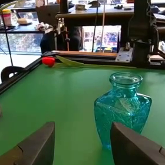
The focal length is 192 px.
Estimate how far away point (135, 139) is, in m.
0.082
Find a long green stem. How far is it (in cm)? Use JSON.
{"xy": [96, 66], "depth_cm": 68.7}
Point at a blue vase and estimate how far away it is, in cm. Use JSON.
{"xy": [123, 108], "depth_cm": 27.2}
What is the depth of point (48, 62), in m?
0.704
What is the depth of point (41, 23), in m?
2.045
